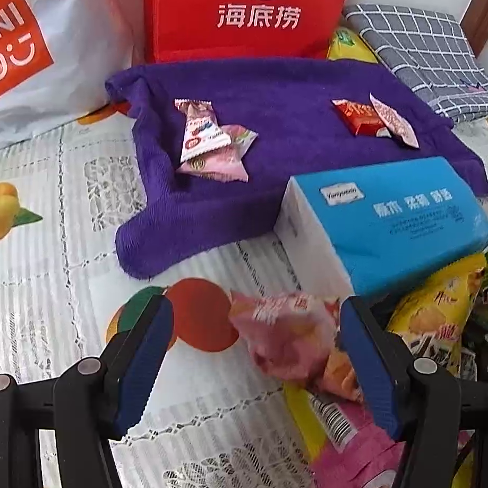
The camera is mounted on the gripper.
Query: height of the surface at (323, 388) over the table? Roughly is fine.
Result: about 4 centimeters
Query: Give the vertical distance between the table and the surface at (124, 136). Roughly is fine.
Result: about 0 centimeters
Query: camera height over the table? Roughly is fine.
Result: about 19 centimeters
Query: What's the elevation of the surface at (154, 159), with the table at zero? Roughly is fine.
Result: about 4 centimeters
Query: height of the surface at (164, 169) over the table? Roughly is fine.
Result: about 4 centimeters
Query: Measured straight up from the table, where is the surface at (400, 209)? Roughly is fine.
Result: about 6 centimeters
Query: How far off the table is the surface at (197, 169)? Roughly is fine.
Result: about 2 centimeters
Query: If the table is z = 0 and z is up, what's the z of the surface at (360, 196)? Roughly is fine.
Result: about 6 centimeters
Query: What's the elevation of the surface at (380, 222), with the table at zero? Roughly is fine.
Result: about 6 centimeters
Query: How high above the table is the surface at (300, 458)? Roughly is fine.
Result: about 0 centimeters
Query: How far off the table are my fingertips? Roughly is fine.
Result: about 7 centimeters
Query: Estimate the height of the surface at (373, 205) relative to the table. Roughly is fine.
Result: about 6 centimeters
